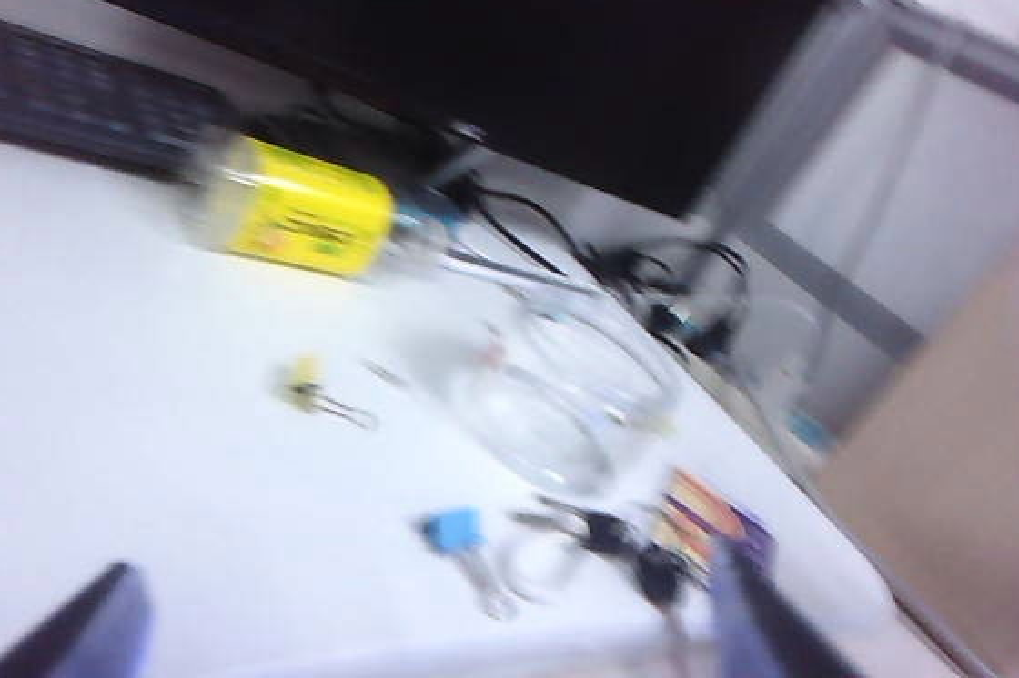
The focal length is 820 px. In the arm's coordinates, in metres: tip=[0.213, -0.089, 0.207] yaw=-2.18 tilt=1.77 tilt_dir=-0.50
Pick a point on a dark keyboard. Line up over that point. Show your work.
Dark keyboard: pixel (33, 88)
Where the gripper would land: below the picture
Offset right in the picture ≈ -0.224 m
Offset up in the picture ≈ 0.369 m
Picture right, in the arm's axes = (cos(yaw), sin(yaw)) = (cos(-2.18), sin(-2.18)) = (-0.572, -0.820)
Picture up, in the arm's axes = (-sin(yaw), cos(yaw)) = (0.820, -0.572)
Move = offset right × picture right + offset up × picture up = -0.224 × (-0.572, -0.820) + 0.369 × (0.820, -0.572) = (0.431, -0.027) m
Goal = tip + move = (0.213, -0.089) + (0.431, -0.027) = (0.644, -0.116) m
Length of the move = √(0.431² + (-0.027)²) = 0.432 m
Lined up already (within 0.02 m)? 0.432 ≥ 0.02, so no
